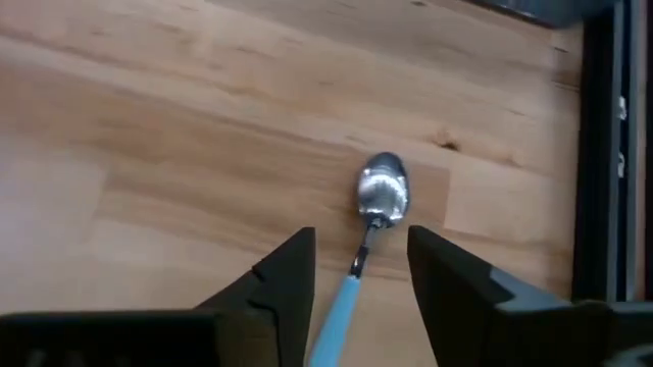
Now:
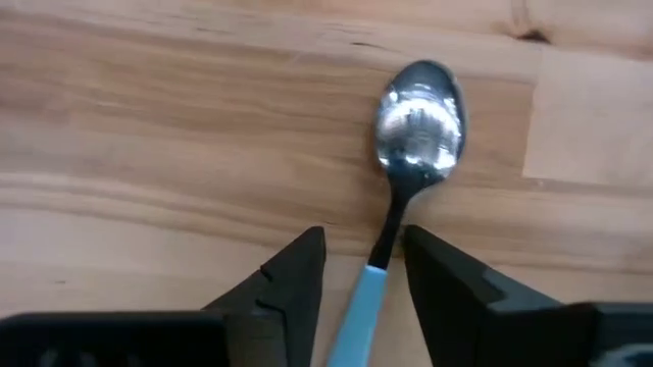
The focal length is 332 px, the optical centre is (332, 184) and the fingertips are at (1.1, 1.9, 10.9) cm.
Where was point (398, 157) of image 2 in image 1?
[369, 208]
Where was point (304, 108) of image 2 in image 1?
[314, 173]
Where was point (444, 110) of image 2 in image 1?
[397, 183]
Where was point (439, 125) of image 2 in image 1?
[394, 192]
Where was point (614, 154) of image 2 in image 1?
[496, 219]
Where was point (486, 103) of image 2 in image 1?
[421, 181]
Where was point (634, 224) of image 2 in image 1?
[508, 263]
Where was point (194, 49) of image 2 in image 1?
[252, 128]
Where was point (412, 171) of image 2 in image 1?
[378, 218]
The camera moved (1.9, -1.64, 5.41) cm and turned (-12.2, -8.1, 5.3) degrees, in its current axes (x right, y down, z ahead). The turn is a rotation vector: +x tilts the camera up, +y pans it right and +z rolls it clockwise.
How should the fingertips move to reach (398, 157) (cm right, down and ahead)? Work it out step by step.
Same point in image 1: (369, 208)
Lens distortion: small
Corrected for the turn = (369, 208) rotated by (12.2, 8.1, -5.3) degrees = (417, 131)
Disparity in y = 131 - 157 = -26 px
Pixels from centre = 131 - 184 = -53 px
Depth = (focal length × move down - pixels from centre × move ahead) / disparity = (332 × (-1.64) - (-53) × 5.41) / (-26) = (-544.48 - (-286.73)) / (-26) = -257.75 / (-26) = 9.9 cm
Right of the camera = (x - centre x) × depth / focal length = (398 - 332) × 9.9 / 332 = 2.0 cm
Down from the camera = (y - centre y) × depth / focal length = (157 - 184) × 9.9 / 332 = -0.8 cm
Offset = (right, down, depth) - fingertips = (2.0, -0.8, 9.9) - (1.1, 1.9, 10.9) = (0.9, -2.7, -1.0) cm
Is that point where the fingertips would close? no
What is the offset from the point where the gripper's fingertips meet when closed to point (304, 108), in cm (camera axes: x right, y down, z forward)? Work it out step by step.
Same point in image 1: (314, 173)
Lens distortion: small
Corrected for the turn = (314, 173) rotated by (12.2, 8.1, -5.3) degrees = (357, 100)
Disparity in x = 357 - 304 = 53 px
Pixels from centre = 357 - 332 = 25 px
Depth = (focal length × move right - pixels from centre × move ahead) / disparity = (332 × 1.9 - 25 × 5.41) / 53 = (630.8 - 135.25) / 53 = 495.55 / 53 = 9.3 cm
Right of the camera = (x - centre x) × depth / focal length = (304 - 332) × 9.3 / 332 = -0.8 cm
Down from the camera = (y - centre y) × depth / focal length = (108 - 184) × 9.3 / 332 = -2.1 cm
Offset = (right, down, depth) - fingertips = (-0.8, -2.1, 9.3) - (1.1, 1.9, 10.9) = (-1.9, -4.0, -1.6) cm
Is that point where the fingertips would close? no
